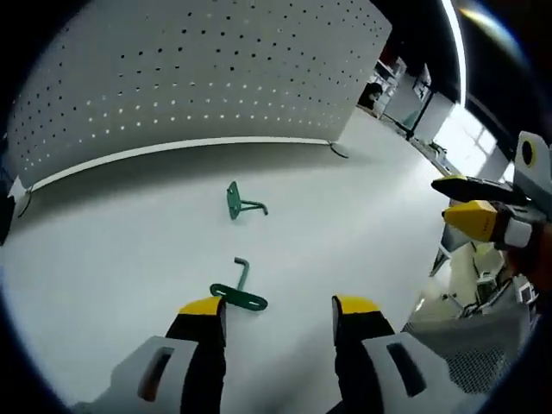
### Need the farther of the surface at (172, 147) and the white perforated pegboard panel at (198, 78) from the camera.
That's the surface at (172, 147).

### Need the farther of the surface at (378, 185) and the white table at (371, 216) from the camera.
That's the surface at (378, 185).

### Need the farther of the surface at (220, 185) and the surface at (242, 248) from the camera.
That's the surface at (220, 185).

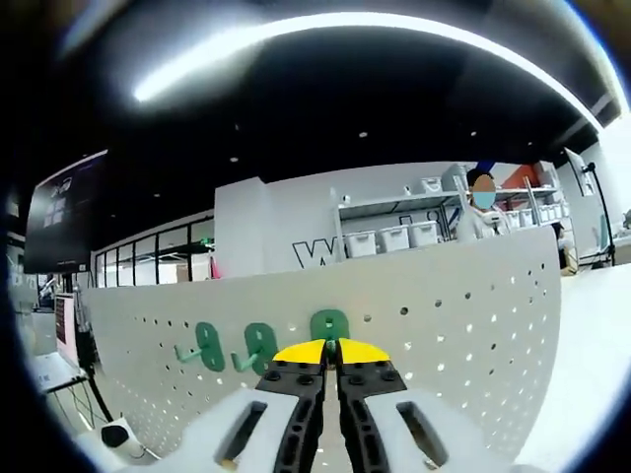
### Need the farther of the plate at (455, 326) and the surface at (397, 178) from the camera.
That's the surface at (397, 178).

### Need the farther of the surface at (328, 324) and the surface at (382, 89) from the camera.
That's the surface at (382, 89).

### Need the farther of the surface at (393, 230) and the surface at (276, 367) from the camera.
That's the surface at (393, 230).

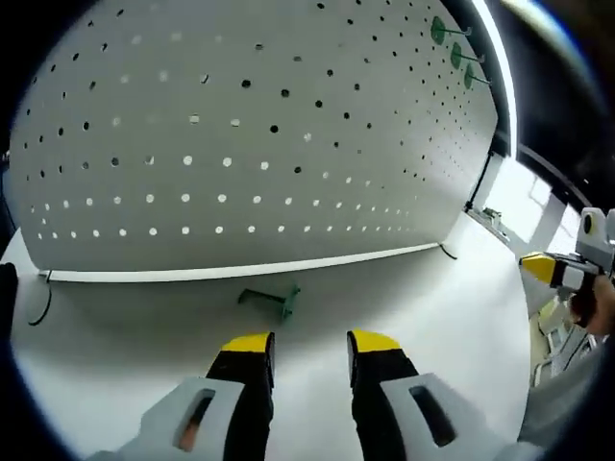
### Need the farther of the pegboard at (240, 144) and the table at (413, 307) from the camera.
That's the table.

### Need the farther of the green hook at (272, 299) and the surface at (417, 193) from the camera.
That's the surface at (417, 193).

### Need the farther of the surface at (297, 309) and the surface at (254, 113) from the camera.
That's the surface at (297, 309).

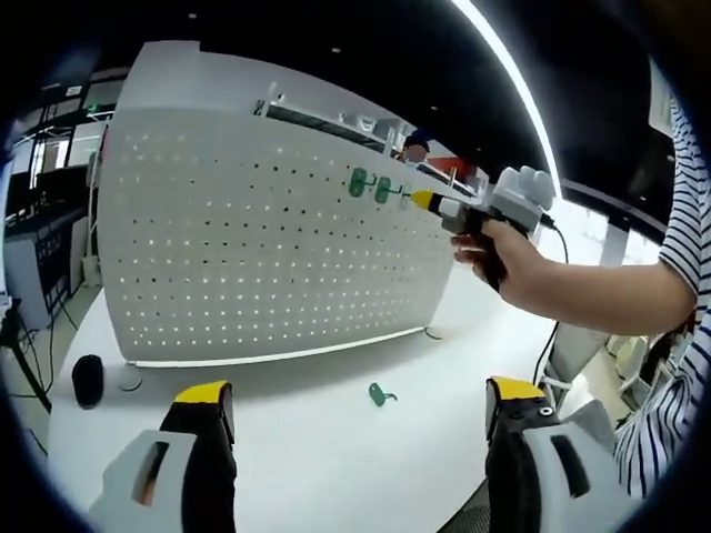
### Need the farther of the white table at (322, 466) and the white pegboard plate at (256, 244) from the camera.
That's the white pegboard plate.

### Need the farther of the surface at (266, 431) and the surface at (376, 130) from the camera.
That's the surface at (376, 130).

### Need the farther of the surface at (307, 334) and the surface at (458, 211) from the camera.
That's the surface at (307, 334).

